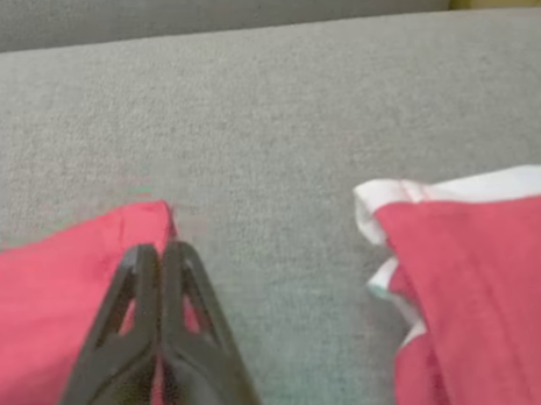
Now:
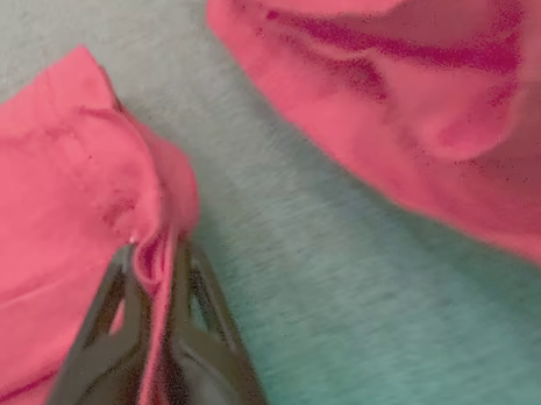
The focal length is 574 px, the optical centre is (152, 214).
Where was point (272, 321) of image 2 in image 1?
out of view
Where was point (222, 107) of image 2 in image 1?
out of view
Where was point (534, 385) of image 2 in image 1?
out of view
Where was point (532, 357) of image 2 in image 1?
out of view
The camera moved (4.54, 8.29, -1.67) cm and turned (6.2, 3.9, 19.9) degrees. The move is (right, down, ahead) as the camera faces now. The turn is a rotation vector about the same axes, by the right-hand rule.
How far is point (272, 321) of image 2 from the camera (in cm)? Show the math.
In image 1: out of view, so can't triangulate
Depth: about 12.0 cm
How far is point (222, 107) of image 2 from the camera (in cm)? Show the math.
In image 1: out of view, so can't triangulate
Depth: about 16.0 cm
